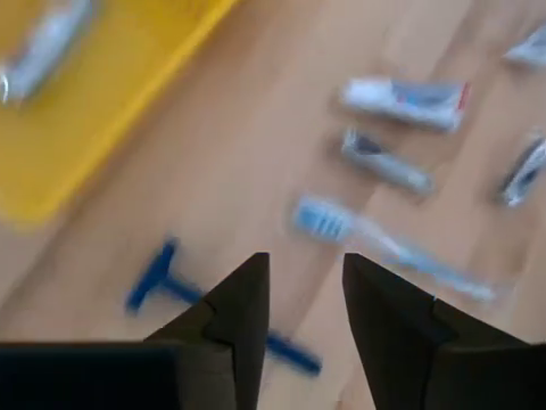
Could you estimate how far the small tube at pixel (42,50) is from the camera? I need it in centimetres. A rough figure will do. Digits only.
18
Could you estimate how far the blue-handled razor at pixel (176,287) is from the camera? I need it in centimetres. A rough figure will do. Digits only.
20
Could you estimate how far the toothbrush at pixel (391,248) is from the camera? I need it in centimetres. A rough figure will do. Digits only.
23
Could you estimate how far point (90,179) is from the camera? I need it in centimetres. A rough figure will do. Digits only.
19
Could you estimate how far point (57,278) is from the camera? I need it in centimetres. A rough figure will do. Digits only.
18
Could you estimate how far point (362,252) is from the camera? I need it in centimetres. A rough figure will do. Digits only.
24
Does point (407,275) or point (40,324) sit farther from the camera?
point (407,275)
